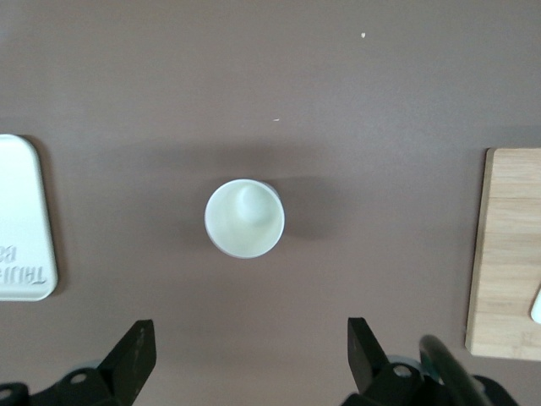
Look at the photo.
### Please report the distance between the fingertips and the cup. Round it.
Roughly 22 cm.

